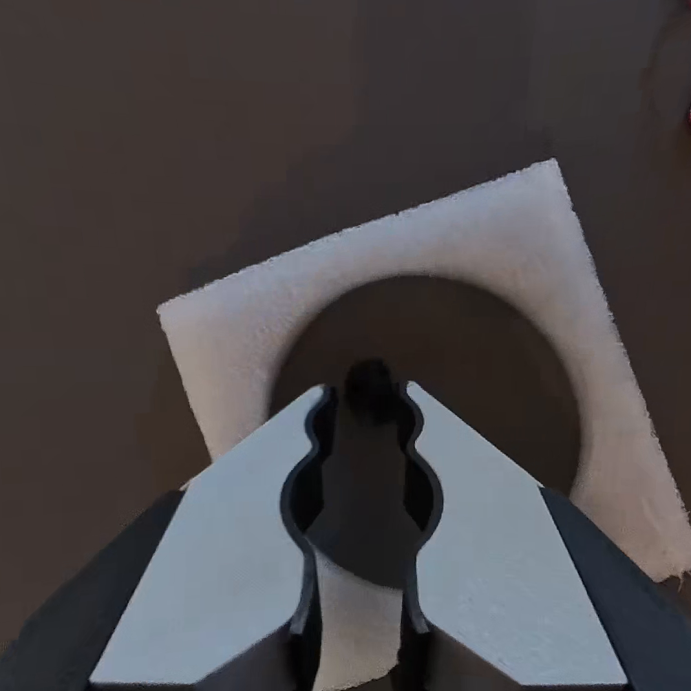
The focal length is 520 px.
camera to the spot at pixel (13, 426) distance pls 16.2 centimeters.
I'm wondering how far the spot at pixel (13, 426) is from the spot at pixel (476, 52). 18.0 centimeters.
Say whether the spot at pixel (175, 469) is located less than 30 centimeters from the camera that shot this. Yes.
